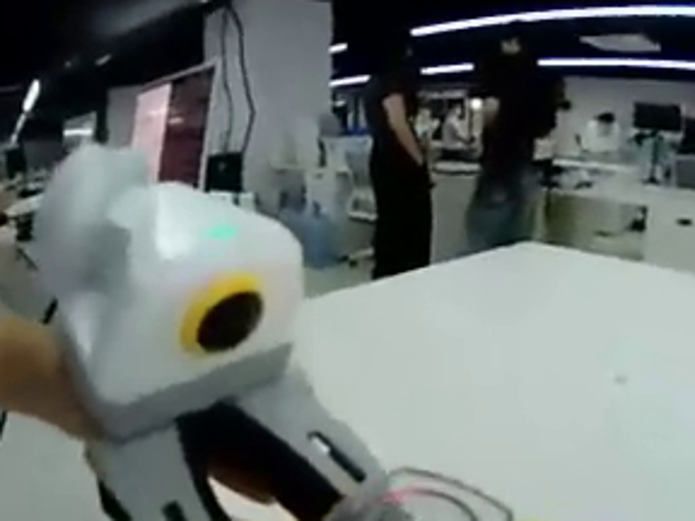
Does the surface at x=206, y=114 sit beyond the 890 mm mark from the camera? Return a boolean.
False
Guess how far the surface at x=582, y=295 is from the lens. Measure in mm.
759
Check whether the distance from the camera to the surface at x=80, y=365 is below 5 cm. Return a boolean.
False
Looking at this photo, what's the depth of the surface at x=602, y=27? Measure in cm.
446.5
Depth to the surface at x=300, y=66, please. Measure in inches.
189.5
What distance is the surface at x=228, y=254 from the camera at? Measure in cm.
13.6
